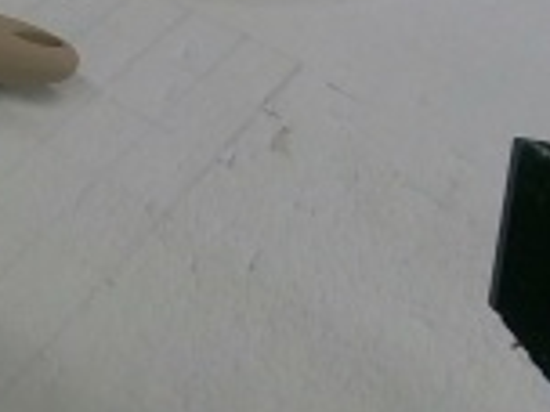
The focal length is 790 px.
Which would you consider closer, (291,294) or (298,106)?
(291,294)

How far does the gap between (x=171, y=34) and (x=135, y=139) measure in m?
0.046

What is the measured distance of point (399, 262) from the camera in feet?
0.645

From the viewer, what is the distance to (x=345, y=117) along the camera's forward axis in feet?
0.737

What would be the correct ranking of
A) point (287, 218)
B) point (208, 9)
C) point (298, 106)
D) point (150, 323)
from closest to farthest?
1. point (150, 323)
2. point (287, 218)
3. point (298, 106)
4. point (208, 9)

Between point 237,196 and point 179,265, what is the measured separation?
26 mm

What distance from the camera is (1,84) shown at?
205 millimetres

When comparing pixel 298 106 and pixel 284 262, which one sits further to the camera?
pixel 298 106

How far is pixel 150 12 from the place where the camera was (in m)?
0.239

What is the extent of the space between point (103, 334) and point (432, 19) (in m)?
0.154

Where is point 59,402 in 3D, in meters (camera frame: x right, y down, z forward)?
(-0.044, 0.040, 0.157)

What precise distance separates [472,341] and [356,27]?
0.109 meters

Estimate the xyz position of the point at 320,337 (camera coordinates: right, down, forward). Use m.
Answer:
(0.009, 0.029, 0.179)

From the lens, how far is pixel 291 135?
21.7 cm

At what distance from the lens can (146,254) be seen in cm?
18.3

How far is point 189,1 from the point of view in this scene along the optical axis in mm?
246

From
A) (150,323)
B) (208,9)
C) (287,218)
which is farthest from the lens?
(208,9)

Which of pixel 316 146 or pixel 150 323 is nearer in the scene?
pixel 150 323

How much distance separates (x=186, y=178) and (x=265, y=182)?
0.067 feet

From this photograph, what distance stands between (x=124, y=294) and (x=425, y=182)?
0.086 meters

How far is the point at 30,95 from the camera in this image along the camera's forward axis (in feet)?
0.681

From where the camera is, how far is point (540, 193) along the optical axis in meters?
0.102

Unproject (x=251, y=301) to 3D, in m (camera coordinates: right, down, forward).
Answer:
(-0.006, 0.022, 0.181)
